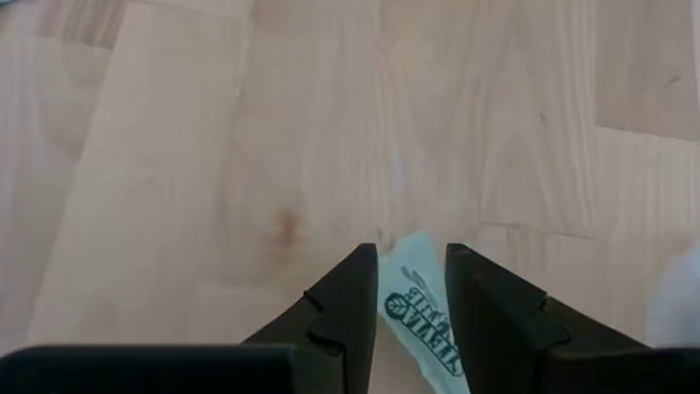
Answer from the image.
What depth does the camera see point x=699, y=1 at in m? Round it. Number only. 0.18
What depth does the camera see point x=391, y=308 at in m? Round it. Number only. 0.14
What depth does the camera see point x=264, y=211 at in m? Round it. Number only. 0.14
What depth does the camera see point x=590, y=311 at in m? Round it. Number only. 0.14
What depth does the camera see point x=501, y=321 at in m? Round it. Number only. 0.07
What depth does the camera see point x=394, y=388 at in m? Round it. Number only. 0.13
Where along the depth axis is point x=438, y=198, counting from the camera in m? Round it. Number only. 0.15
